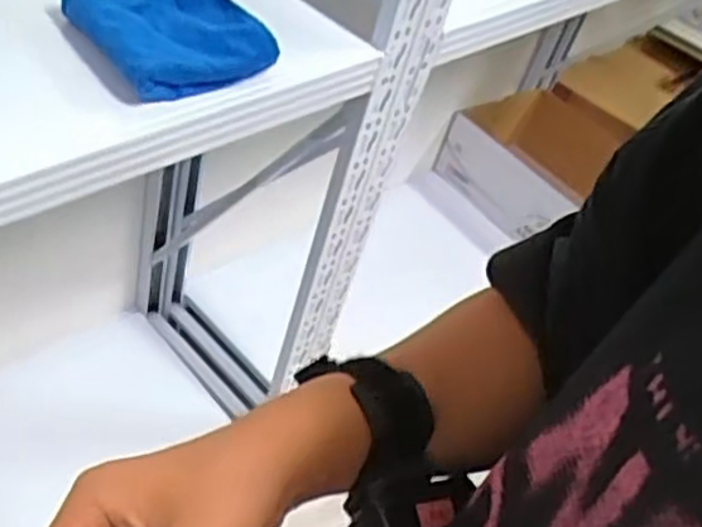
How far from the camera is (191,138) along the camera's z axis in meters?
0.79

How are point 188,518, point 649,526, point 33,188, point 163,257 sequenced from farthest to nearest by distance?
1. point 163,257
2. point 33,188
3. point 188,518
4. point 649,526

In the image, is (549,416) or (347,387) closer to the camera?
(549,416)

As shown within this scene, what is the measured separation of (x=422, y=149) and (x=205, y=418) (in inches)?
37.02

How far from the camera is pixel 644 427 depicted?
280mm

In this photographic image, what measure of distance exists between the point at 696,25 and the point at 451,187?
0.88 m

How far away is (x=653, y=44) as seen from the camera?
2.48m

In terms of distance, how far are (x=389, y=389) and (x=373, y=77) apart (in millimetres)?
633

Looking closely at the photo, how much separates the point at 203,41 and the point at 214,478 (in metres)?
0.58

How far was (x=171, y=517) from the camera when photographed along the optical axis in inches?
12.17

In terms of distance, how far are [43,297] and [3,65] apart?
72.1cm

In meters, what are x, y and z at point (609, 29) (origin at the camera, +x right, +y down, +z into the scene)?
(0.602, -0.562, 2.171)

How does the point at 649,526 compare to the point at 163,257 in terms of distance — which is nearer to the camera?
the point at 649,526

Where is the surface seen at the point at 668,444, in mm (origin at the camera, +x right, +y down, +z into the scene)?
(93, 55, 267)

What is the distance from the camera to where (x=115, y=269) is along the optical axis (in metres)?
1.46

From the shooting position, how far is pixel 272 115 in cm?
86.4

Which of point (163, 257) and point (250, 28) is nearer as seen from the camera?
point (250, 28)

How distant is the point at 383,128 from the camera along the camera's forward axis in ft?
3.46

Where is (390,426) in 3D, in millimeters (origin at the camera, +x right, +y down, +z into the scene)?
(17, 76, 391)

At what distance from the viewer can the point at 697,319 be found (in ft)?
0.89

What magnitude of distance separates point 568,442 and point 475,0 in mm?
810

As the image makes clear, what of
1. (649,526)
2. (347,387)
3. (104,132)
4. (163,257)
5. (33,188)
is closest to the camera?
(649,526)

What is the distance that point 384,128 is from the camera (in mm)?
1059
